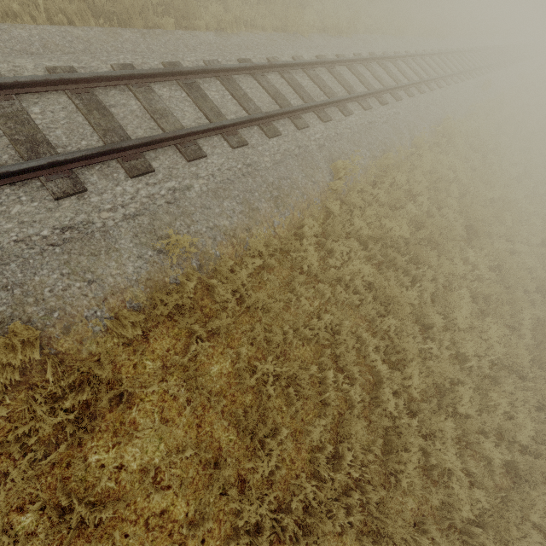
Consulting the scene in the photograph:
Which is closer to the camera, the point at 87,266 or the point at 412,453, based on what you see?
the point at 87,266

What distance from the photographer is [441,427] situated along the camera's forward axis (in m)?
5.09

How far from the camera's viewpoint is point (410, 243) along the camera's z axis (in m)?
7.34

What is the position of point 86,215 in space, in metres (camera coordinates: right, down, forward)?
(-2.68, -0.83, 3.92)

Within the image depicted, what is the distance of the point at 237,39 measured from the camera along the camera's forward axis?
25.9 feet

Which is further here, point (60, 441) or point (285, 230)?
point (285, 230)

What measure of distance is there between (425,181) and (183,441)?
953 cm

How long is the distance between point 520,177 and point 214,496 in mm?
17456

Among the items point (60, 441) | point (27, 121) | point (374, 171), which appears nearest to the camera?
point (60, 441)

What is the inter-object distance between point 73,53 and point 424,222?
8921mm

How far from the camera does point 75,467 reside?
3262 millimetres

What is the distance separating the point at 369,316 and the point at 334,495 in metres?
3.20

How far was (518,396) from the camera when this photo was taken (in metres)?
6.59

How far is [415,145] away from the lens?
1005cm

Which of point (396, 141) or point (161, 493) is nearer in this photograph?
point (161, 493)

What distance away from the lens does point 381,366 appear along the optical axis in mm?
5270

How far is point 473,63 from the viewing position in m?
17.8

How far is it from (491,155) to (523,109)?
12.0m

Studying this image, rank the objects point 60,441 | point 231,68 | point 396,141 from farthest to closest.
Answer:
1. point 396,141
2. point 231,68
3. point 60,441

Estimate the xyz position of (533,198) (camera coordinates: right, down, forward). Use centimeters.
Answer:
(1243, -356, 1302)

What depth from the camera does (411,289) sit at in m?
6.76

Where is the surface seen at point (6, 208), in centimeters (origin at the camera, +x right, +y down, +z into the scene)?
(-342, -83, 350)
